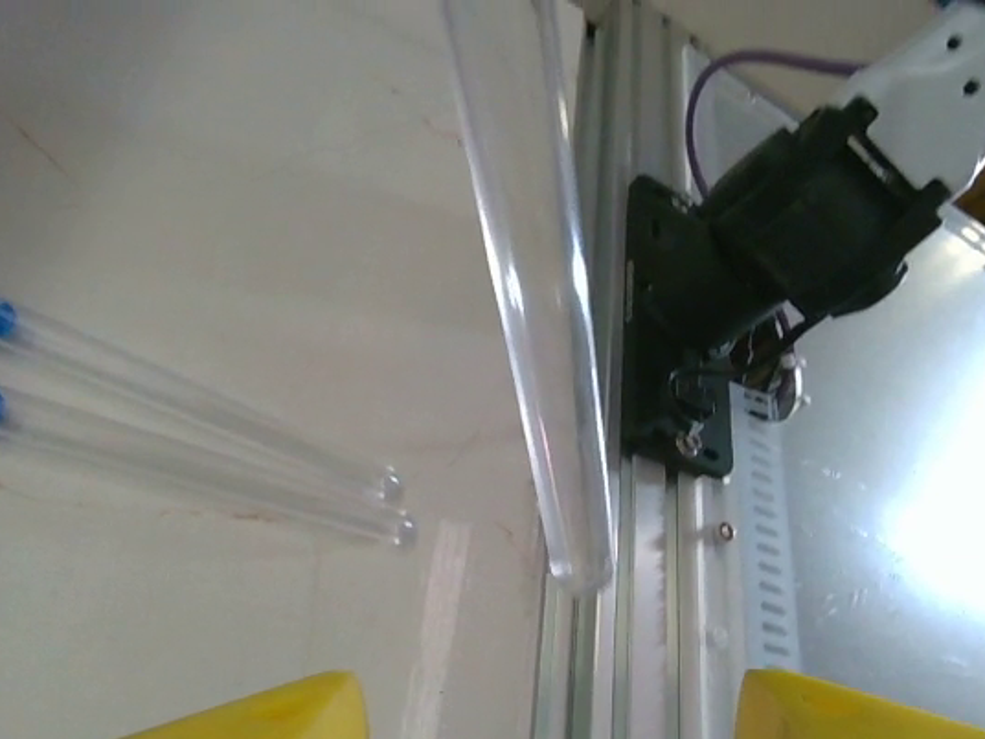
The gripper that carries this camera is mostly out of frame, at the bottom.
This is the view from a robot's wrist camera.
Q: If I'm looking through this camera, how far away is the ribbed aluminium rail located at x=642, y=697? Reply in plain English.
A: The scene depth at the ribbed aluminium rail located at x=642, y=697 is 31.6cm.
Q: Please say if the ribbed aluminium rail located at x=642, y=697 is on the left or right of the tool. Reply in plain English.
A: Compared with the jaws, the ribbed aluminium rail located at x=642, y=697 is off to the right.
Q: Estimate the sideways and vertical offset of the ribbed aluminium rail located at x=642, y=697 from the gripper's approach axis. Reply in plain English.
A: The in-plane displacement from the gripper axis to the ribbed aluminium rail located at x=642, y=697 amounts to 4.2cm right and 16.6cm down.
